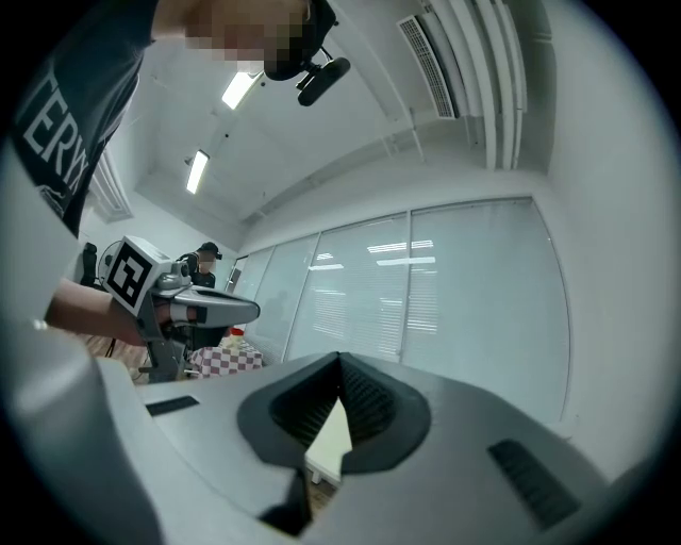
- From the camera's point of view, which is nearer: the surface at (427, 287) or the surface at (327, 176)?
- the surface at (427, 287)
- Please compute the straight-line distance between the surface at (268, 301) and the surface at (398, 307). Roughly is fine.
- 1.7 meters
- Please tell me the depth of the surface at (279, 325) as seen from the camera. Roughly is fine.
- 1.7 meters
- What depth does the camera see the surface at (421, 232) at? Roughly is fine.
- 1.2 meters
- what depth is the surface at (310, 249) at
Roughly is fine.
- 1.9 meters
